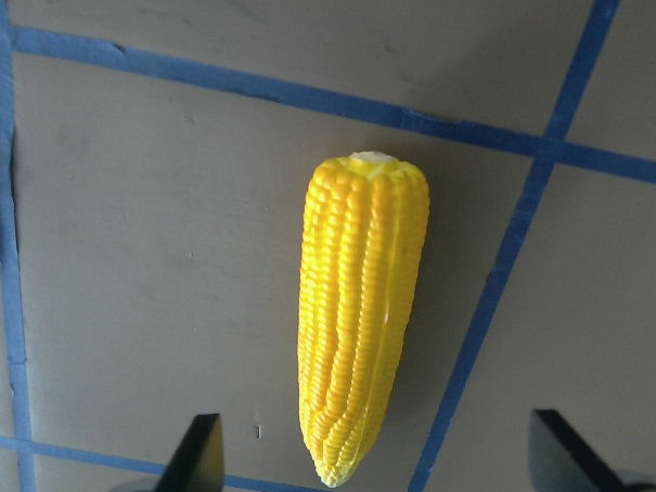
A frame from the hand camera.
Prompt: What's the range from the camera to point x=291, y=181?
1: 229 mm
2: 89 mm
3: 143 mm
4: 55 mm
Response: 1

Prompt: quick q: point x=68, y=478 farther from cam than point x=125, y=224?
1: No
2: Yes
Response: 2

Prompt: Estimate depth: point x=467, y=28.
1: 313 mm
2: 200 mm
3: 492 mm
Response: 2

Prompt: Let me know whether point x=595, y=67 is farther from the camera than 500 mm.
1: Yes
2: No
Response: 2

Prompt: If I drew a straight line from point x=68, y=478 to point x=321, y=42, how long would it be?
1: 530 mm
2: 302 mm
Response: 2

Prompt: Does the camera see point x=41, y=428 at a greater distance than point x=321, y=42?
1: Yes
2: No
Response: 1

